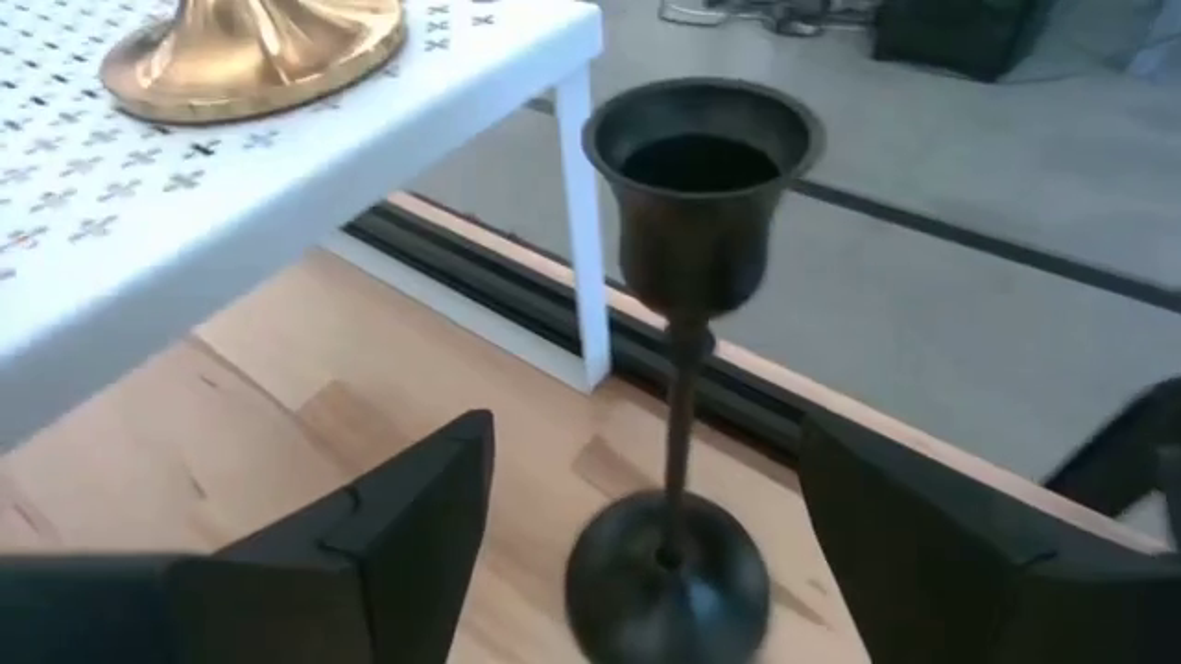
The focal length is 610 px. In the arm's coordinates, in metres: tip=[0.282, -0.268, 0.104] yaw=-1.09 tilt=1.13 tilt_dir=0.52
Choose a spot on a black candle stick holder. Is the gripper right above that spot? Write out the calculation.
Black candle stick holder: pixel (698, 144)
Spot straight below the gripper: (647, 630)
Offset right in the picture ~ 0.009 m
Offset up in the picture ~ 0.021 m
Picture right, in the arm's axes = (cos(yaw), sin(yaw)) = (cos(-1.09), sin(-1.09)) = (0.462, -0.887)
Picture up, in the arm's axes = (-sin(yaw), cos(yaw)) = (0.887, 0.462)
Move = offset right * picture right + offset up * picture up = 0.009 * (0.462, -0.887) + 0.021 * (0.887, 0.462) = (0.023, 0.002) m
New position = tip + move = (0.282, -0.268) + (0.023, 0.002) = (0.305, -0.266) m
Length of the move = sqrt(0.023**2 + 0.002**2) = 0.023 m
Lined up (within 0.02 m)? 0.023 >= 0.02, so no
